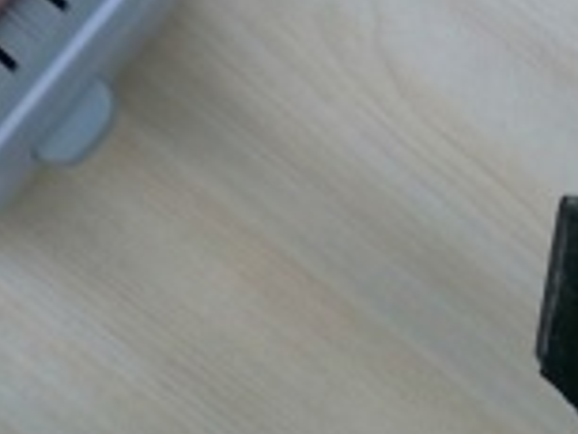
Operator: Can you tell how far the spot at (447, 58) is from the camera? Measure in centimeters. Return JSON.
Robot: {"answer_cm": 22.0}
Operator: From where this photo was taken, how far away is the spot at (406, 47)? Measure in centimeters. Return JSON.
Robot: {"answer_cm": 21.9}
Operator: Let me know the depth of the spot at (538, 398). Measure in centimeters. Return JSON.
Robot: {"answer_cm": 22.7}
